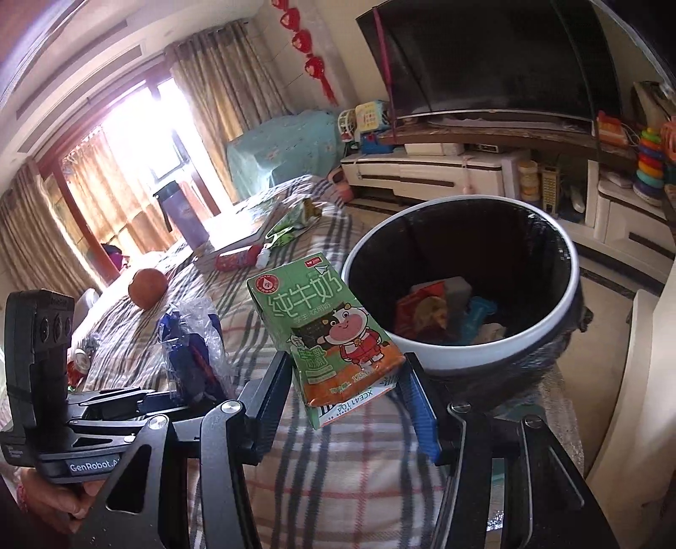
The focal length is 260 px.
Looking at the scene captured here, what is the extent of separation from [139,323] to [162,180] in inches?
145.94

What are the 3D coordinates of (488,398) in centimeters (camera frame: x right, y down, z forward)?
(9.1, 6.8, 13.5)

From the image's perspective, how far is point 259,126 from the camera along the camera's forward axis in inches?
79.61

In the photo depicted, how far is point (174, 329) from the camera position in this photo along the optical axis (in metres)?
0.160

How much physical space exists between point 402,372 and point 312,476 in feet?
0.283

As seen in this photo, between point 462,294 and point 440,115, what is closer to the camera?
point 462,294

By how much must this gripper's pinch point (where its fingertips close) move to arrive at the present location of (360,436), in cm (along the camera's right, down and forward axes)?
(0.9, 5.0, 0.8)

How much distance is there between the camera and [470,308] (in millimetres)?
291

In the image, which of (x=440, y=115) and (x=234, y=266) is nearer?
(x=234, y=266)

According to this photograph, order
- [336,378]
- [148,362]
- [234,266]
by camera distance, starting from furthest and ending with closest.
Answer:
[234,266] → [148,362] → [336,378]

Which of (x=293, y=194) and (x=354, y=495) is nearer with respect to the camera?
(x=354, y=495)

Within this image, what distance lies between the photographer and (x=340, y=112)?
1.649 metres

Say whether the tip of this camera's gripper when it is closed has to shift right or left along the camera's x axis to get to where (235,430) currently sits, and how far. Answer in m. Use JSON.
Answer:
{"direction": "left", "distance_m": 0.034}

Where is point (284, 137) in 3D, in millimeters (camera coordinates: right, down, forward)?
(-434, -1141, 1672)

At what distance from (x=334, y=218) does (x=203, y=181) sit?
247.8 centimetres

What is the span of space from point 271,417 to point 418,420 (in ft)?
0.173

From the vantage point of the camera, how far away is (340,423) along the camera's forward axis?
0.482ft

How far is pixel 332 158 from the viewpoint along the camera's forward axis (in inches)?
65.57

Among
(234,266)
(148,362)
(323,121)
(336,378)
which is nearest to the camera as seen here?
(336,378)

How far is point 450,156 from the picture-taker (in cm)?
100.2

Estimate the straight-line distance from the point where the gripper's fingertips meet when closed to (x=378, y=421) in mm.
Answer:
50

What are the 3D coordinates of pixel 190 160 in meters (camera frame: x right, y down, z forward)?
(-1.515, -1.294, 2.025)

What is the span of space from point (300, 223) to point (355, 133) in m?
1.473

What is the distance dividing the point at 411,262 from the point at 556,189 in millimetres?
891

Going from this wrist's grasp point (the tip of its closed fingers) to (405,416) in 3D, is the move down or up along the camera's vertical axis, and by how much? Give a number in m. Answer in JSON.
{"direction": "down", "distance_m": 0.046}

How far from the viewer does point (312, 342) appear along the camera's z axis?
0.113 m

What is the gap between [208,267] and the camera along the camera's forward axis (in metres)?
0.432
